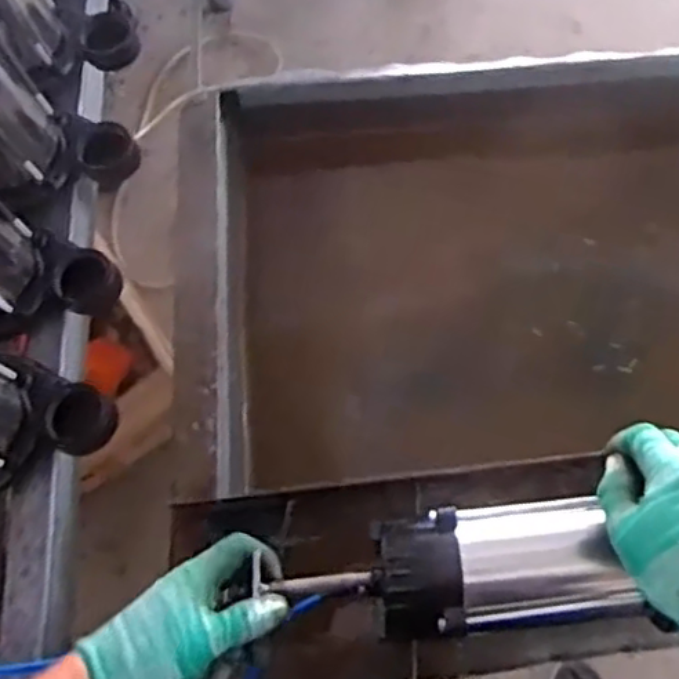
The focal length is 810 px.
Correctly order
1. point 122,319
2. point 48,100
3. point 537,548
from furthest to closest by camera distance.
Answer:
point 122,319
point 48,100
point 537,548

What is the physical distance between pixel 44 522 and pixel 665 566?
49.1 cm

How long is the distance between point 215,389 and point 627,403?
0.440 m

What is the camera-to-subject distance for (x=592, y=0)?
1700 mm

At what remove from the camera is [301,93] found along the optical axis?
88.9 cm

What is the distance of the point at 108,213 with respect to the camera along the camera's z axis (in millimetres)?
1637

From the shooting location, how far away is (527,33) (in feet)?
5.807

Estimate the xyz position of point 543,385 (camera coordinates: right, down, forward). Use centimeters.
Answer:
(23.7, 5.1, 92.1)

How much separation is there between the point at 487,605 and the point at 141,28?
5.016 feet

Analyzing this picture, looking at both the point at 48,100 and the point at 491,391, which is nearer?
the point at 48,100

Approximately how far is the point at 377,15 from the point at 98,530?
1.217m

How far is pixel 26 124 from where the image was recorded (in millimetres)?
789

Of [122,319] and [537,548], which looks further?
[122,319]

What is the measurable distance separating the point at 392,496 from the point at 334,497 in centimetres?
5.3

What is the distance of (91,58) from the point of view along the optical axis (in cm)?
84.0

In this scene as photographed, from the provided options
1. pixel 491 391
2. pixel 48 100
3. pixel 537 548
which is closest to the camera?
pixel 537 548

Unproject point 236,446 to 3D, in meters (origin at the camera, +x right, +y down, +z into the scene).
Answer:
(-0.090, 0.095, 0.791)

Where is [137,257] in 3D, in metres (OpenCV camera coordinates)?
(-0.392, -0.173, 1.682)

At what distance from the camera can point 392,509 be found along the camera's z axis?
0.736m

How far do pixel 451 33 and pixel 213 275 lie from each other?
1260 millimetres

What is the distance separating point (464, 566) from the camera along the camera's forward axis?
60.7 cm

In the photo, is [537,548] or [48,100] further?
[48,100]

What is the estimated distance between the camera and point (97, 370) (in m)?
1.456
